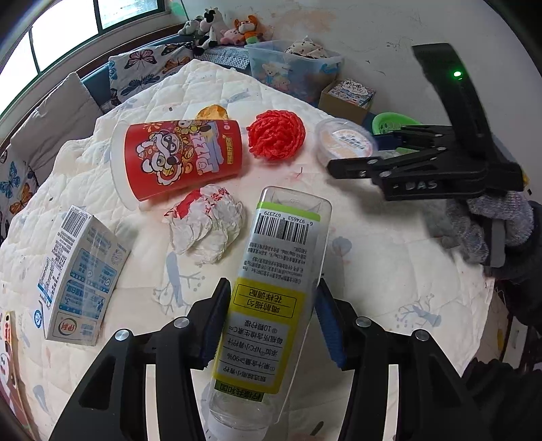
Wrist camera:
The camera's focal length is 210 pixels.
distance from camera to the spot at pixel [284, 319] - 4 inches
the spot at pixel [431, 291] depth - 6 inches
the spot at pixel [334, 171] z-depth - 7 inches
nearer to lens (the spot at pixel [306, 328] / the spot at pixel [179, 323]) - the spot at pixel [179, 323]
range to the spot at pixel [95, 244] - 5 inches
